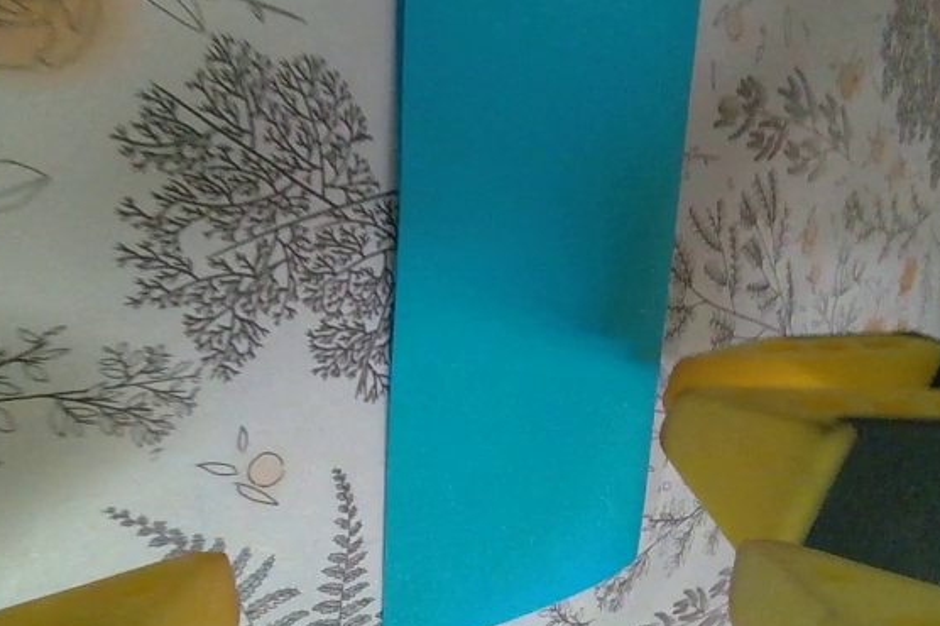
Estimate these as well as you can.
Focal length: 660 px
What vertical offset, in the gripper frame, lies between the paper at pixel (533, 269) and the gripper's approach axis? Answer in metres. Up: 0.015 m
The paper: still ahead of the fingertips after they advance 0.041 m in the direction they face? Yes
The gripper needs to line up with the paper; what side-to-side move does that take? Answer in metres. Right: 0.014 m
